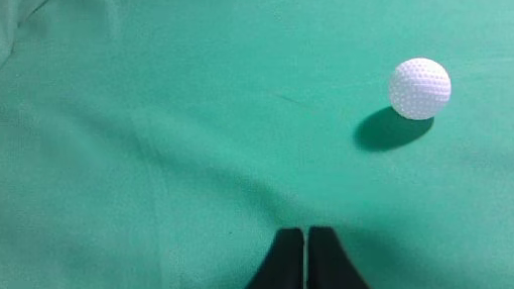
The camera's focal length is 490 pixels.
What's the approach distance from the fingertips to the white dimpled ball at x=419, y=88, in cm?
about 20.2 cm
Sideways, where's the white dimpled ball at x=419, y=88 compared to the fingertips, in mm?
right by 73 mm
